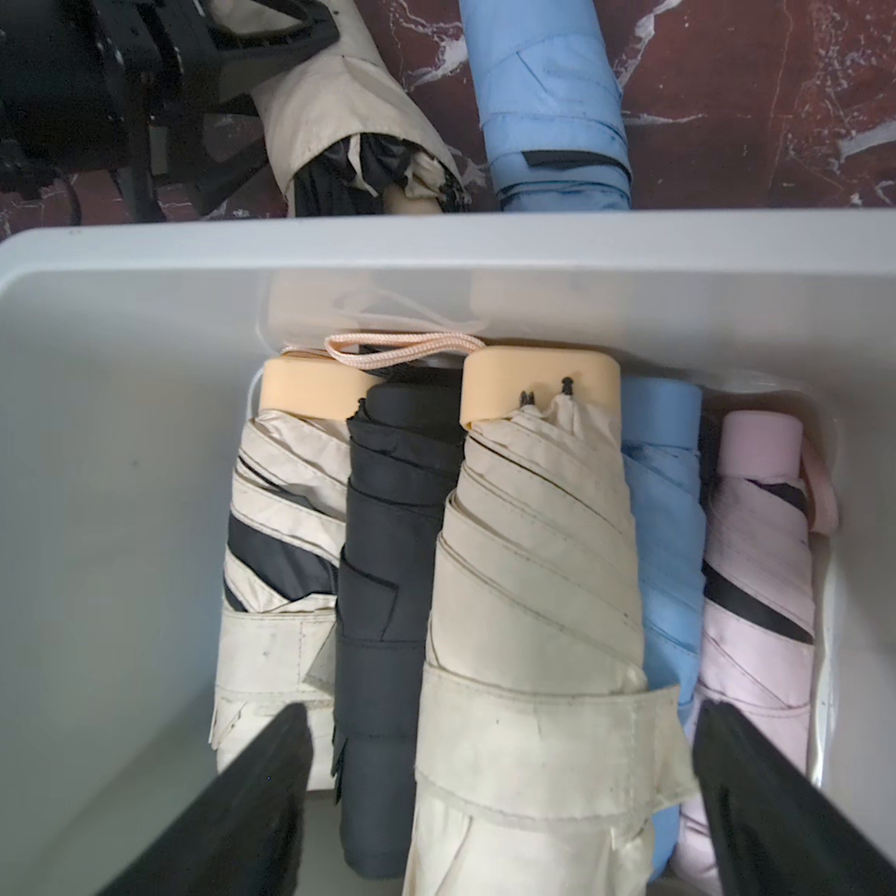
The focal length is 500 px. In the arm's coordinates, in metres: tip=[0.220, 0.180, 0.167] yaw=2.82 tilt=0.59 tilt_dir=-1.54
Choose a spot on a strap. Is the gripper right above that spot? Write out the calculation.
Strap: at (540, 744)
Where the gripper would land: (541, 661)
Error right in the image ≈ 0.000 m
Error up in the image ≈ -0.019 m
Image right, in the arm's axes = (cos(yaw), sin(yaw)) = (cos(2.82), sin(2.82)) = (-0.949, 0.316)
Image up, in the arm's axes = (-sin(yaw), cos(yaw)) = (-0.316, -0.949)
Move = error right × image right + error up × image up = 0.000 × (-0.949, 0.316) + (-0.019) × (-0.316, -0.949) = (0.006, 0.018) m
New position = tip + move = (0.220, 0.180) + (0.006, 0.018) = (0.226, 0.198) m
Length of the move = √(0.006² + 0.018²) = 0.019 m
Lined up (within 0.02 m)? 0.019 < 0.02, so yes
